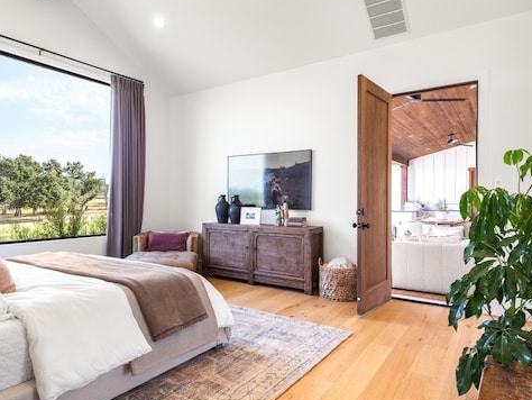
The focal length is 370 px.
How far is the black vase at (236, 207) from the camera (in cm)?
488.7
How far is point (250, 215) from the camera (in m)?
4.848
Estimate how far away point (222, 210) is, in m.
4.969
